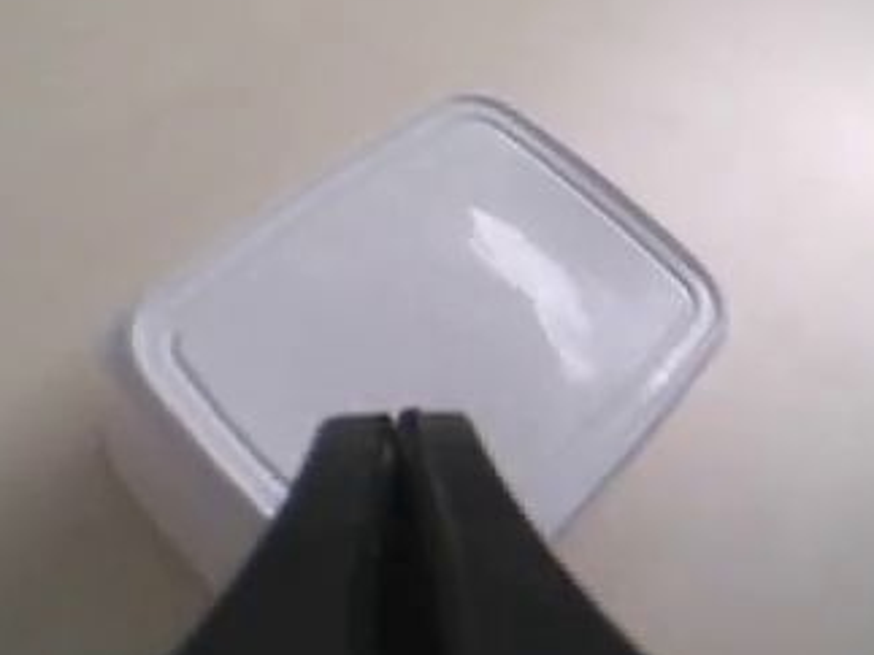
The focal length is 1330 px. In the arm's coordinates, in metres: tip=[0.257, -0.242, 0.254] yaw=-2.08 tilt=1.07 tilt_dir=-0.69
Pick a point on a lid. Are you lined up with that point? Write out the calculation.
Lid: pixel (469, 272)
Going straight down, the gripper lands: below the image
Error right in the image ≈ 0.102 m
Error up in the image ≈ 0.188 m
Image right, in the arm's axes = (cos(yaw), sin(yaw)) = (cos(-2.08), sin(-2.08)) = (-0.487, -0.873)
Image up, in the arm's axes = (-sin(yaw), cos(yaw)) = (0.873, -0.487)
Move = error right × image right + error up × image up = 0.102 × (-0.487, -0.873) + 0.188 × (0.873, -0.487) = (0.114, -0.181) m
Target = tip + move = (0.257, -0.242) + (0.114, -0.181) = (0.371, -0.423) m
Distance to move = √(0.114² + (-0.181)²) = 0.214 m
Lined up (within 0.02 m)? 0.214 ≥ 0.02, so no
